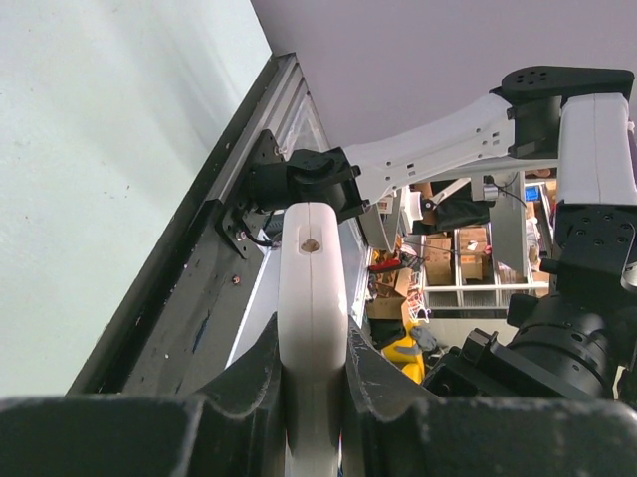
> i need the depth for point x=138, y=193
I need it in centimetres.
36.4 centimetres
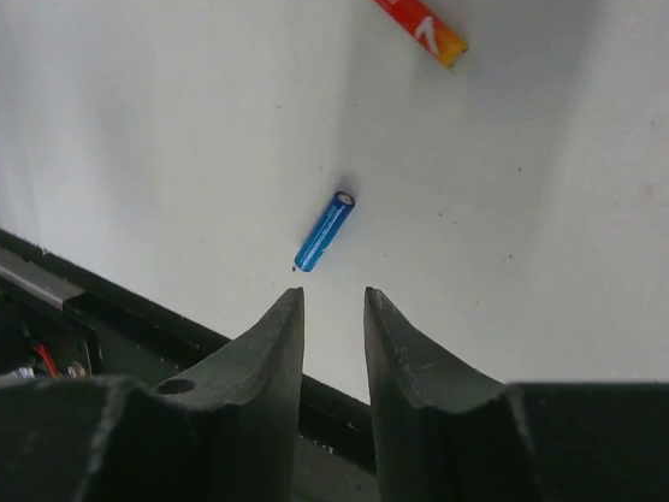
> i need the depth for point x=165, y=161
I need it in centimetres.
26.1 centimetres
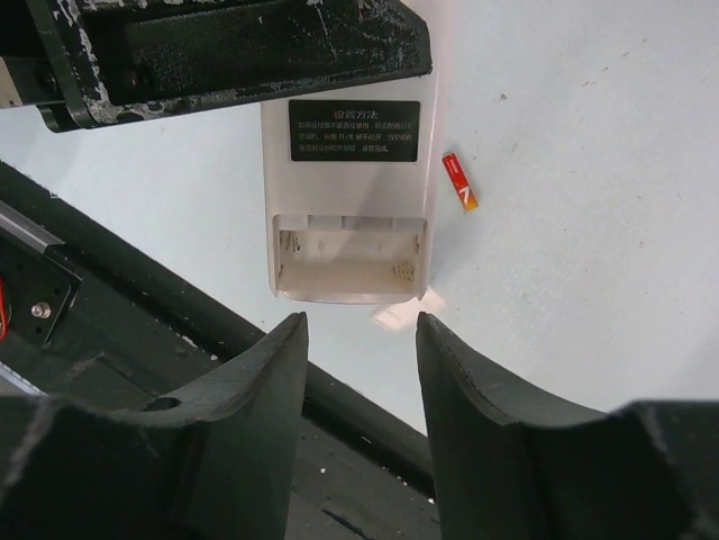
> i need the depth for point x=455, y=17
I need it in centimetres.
31.3 centimetres
